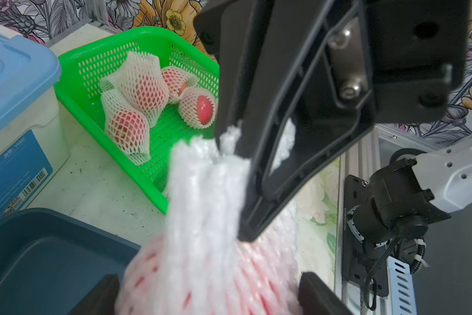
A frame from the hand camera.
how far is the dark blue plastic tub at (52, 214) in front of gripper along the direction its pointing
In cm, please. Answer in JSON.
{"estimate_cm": 17.5}
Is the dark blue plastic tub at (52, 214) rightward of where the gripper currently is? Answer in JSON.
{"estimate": false}
